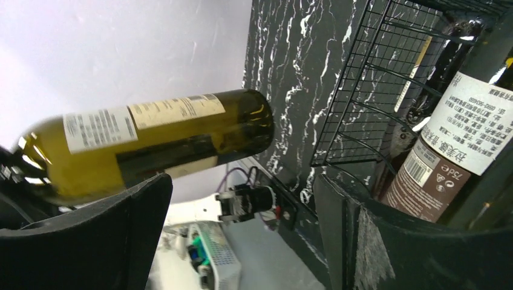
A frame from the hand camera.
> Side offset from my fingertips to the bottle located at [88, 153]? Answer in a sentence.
The lateral offset of the bottle located at [88, 153] from the gripper fingertips is 112 mm left.
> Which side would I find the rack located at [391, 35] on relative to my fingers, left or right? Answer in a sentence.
To grasp the rack located at [391, 35], the jaws have to slide right.
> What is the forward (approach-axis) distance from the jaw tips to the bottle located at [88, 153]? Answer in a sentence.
The approach depth from the fingertips to the bottle located at [88, 153] is about 34 mm.
